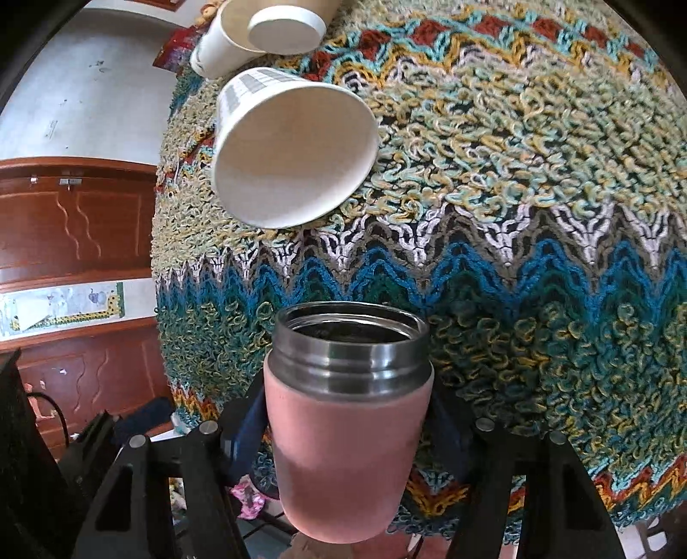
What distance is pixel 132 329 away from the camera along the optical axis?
4.748 ft

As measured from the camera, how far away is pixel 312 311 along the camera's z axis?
0.110 meters

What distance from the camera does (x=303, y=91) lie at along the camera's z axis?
0.220 ft

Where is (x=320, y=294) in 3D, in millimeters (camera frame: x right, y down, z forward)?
(-15, -5, 149)

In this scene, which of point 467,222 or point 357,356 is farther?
point 467,222

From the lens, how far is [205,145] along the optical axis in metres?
0.201

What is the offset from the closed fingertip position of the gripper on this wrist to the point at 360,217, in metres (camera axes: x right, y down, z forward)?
(0.006, -0.080, 0.001)

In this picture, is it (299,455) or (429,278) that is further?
(429,278)

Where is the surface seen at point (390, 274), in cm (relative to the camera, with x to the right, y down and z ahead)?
(2.1, -1.4, 12.7)

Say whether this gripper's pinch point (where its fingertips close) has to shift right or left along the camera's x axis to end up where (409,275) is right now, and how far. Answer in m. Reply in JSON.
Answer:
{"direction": "right", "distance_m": 0.028}

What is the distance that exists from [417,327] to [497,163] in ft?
0.267

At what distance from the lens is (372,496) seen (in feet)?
0.267

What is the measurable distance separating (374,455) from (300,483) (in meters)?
0.033

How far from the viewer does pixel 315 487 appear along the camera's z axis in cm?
8.0

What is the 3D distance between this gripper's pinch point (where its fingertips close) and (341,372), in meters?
0.057

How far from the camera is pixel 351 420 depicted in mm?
73

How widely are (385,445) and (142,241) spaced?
85.45 inches

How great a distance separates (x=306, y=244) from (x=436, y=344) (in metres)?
0.090

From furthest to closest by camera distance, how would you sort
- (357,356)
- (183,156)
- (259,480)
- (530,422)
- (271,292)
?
(183,156)
(259,480)
(271,292)
(530,422)
(357,356)

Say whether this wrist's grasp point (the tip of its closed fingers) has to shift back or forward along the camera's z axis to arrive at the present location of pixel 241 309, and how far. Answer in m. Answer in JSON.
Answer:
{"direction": "forward", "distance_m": 0.058}

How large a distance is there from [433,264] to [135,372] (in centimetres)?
215.2

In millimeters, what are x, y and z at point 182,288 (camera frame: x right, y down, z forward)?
(-174, -16, 241)

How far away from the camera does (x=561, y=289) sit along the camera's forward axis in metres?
0.086

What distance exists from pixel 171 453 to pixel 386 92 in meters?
0.191

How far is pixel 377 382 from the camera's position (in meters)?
0.075

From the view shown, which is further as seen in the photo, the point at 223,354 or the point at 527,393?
the point at 223,354

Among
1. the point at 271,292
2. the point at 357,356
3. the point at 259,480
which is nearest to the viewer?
the point at 357,356
